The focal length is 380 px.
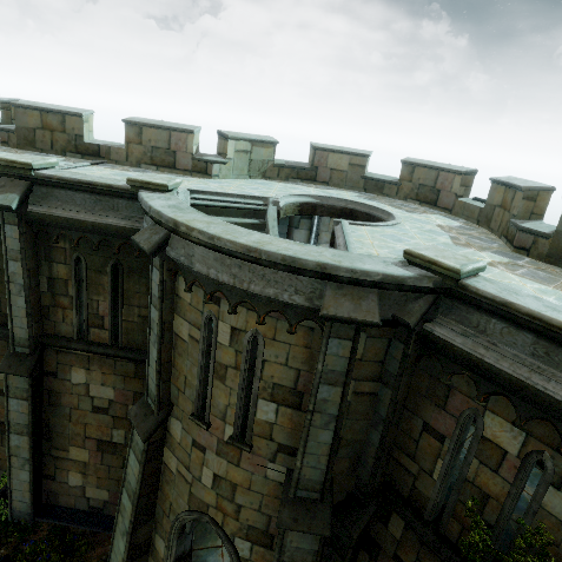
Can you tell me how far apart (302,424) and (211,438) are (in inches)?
84.9

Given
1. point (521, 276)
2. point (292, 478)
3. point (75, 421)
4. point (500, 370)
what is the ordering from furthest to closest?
point (75, 421)
point (292, 478)
point (521, 276)
point (500, 370)

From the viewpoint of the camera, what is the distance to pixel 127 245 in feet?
31.0

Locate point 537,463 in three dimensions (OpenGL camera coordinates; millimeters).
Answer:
(5857, -4120, -8824)

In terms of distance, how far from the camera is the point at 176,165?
1208 cm

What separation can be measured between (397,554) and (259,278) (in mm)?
6050

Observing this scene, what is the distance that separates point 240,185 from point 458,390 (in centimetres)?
849

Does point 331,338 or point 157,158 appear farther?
point 157,158

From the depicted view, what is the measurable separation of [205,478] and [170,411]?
1.61 metres

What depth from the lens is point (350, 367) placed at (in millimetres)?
6308

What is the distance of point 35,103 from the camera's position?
1211 cm

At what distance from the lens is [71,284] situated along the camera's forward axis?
33.0ft

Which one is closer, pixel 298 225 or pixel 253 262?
pixel 253 262

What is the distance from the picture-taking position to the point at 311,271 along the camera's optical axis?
5.78m

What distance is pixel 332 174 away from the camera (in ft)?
46.9

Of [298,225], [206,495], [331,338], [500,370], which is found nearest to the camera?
[500,370]

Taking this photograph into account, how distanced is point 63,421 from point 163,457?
400 centimetres

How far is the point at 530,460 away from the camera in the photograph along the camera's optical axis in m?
5.54

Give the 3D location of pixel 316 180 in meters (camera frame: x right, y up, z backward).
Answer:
(1.39, 3.93, -14.39)

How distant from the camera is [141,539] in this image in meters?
10.2

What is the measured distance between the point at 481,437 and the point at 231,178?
10.3 m

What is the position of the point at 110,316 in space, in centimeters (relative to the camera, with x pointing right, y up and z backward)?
(-453, -90, -1025)
